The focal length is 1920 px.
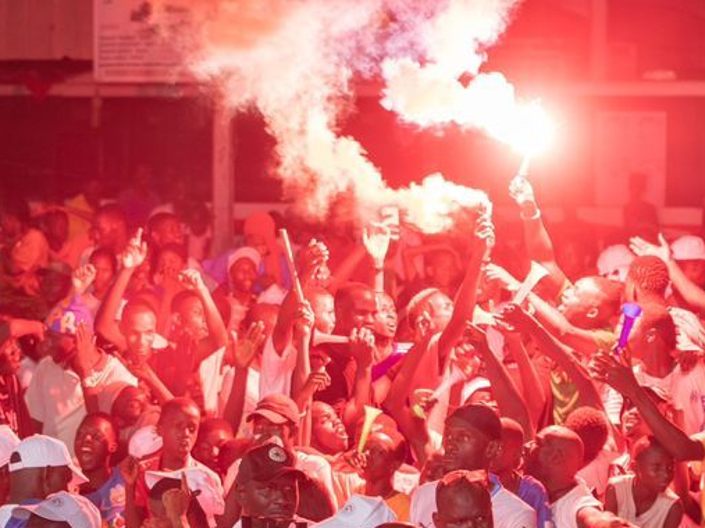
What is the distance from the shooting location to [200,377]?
12.1 meters

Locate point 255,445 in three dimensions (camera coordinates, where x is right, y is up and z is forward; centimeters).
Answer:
(-43, -80, 850)

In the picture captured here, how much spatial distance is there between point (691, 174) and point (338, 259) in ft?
19.3

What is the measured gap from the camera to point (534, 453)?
28.2 ft

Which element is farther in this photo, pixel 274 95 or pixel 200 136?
pixel 200 136

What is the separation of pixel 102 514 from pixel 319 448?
1185 mm

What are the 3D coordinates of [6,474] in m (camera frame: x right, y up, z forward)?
(-1.52, -0.92, 8.43)

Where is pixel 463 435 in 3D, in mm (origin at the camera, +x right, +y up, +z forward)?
(463, -714, 8001)

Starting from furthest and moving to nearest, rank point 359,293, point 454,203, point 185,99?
point 185,99 → point 454,203 → point 359,293

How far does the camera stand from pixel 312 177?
18.3 metres

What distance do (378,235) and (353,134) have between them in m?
6.02

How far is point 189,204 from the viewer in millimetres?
18773

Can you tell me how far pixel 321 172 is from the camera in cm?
1816

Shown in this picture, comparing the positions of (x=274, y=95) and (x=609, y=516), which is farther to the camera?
(x=274, y=95)

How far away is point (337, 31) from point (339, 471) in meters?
7.11

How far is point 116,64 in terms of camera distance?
16.7 meters

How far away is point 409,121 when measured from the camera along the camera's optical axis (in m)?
15.1

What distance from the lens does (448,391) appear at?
417 inches

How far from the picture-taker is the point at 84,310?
1205 cm

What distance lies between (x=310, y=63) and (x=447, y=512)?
947 centimetres

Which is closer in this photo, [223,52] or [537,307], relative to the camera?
[537,307]

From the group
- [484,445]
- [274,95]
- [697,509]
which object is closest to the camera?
[484,445]

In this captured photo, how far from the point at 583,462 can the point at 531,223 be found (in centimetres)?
313
